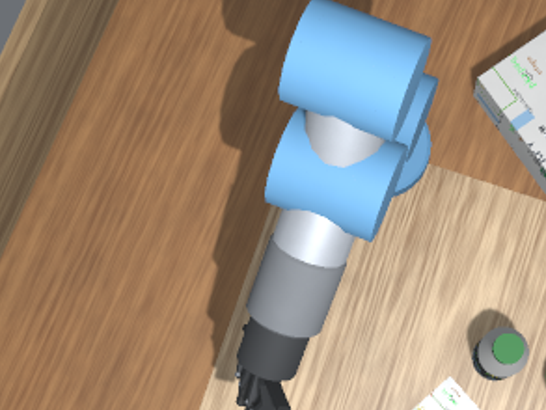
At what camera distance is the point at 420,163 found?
1.27 m

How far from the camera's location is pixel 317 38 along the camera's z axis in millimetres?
867

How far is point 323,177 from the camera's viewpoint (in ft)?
3.01

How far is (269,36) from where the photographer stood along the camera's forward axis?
1351 mm

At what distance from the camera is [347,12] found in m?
0.88

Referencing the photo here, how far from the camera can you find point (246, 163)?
132.6cm
